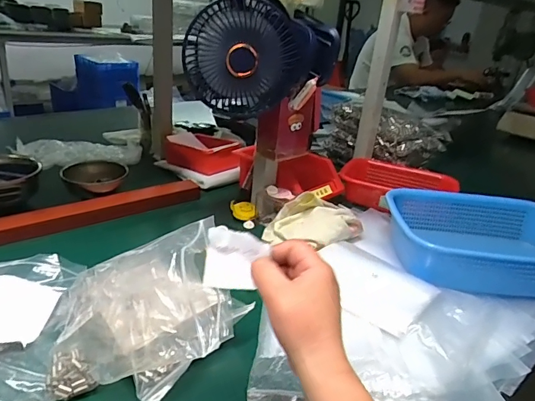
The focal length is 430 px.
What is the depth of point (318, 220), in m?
0.66
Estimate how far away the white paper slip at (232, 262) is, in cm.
38.9
